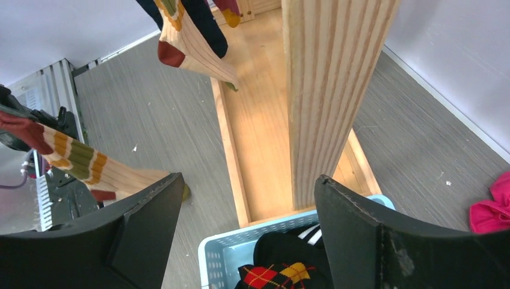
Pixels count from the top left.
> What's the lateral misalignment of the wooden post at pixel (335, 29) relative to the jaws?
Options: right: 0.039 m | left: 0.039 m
right: 0.039 m
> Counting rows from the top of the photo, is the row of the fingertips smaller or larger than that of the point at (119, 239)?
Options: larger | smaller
smaller
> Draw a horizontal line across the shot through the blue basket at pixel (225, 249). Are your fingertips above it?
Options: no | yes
yes
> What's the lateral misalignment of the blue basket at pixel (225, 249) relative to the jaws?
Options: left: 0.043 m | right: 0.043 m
left: 0.043 m
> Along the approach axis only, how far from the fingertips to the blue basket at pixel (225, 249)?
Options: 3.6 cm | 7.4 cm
7.4 cm
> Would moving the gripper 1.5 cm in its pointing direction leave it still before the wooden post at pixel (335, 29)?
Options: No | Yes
Yes
